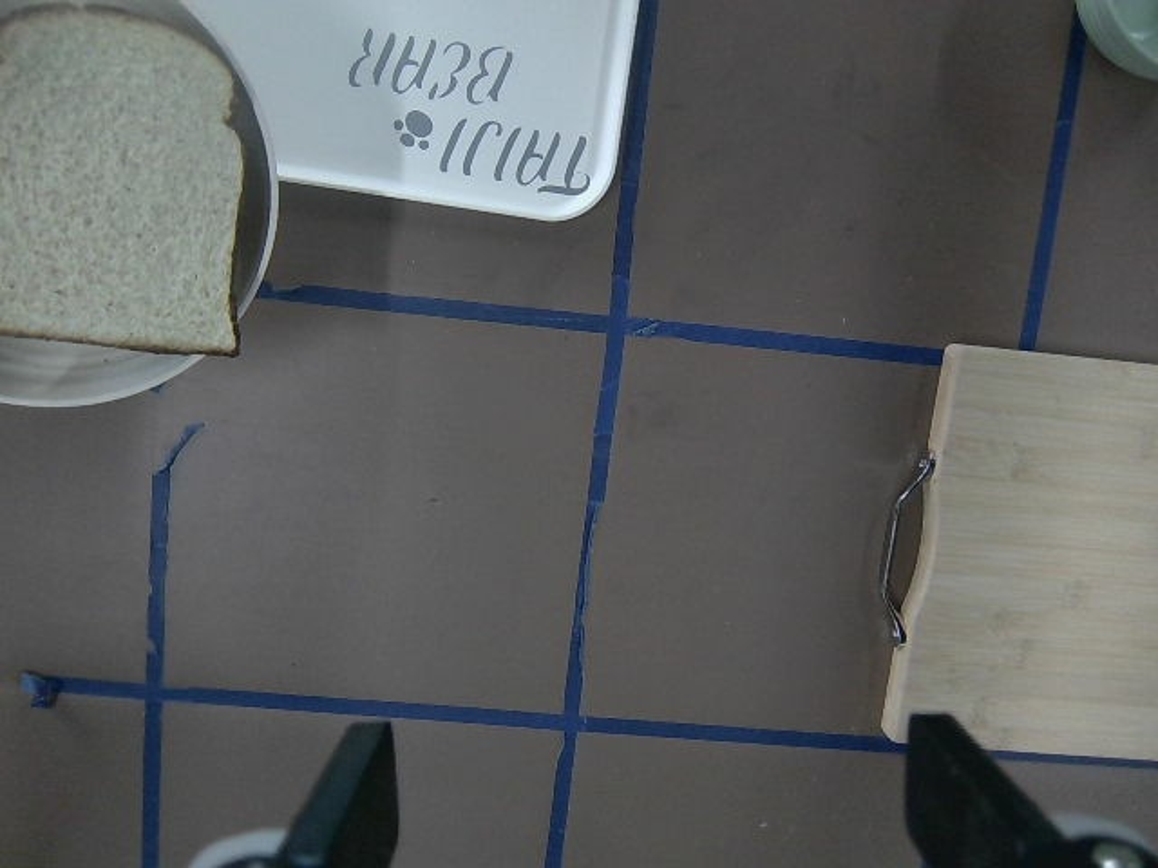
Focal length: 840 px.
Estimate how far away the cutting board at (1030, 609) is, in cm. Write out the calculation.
Real size ≈ 23.4 cm
Opposite edges: (1019, 748), (1052, 356)
Size in the image = √((1052 − 1019)² + (748 − 356)²) = 393 px
Depth = focal length × real size / size in the image = 840 × 23.4 / 393 = 50.0 cm
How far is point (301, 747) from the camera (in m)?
0.49
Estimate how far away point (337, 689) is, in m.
0.49
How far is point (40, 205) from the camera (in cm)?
33.4
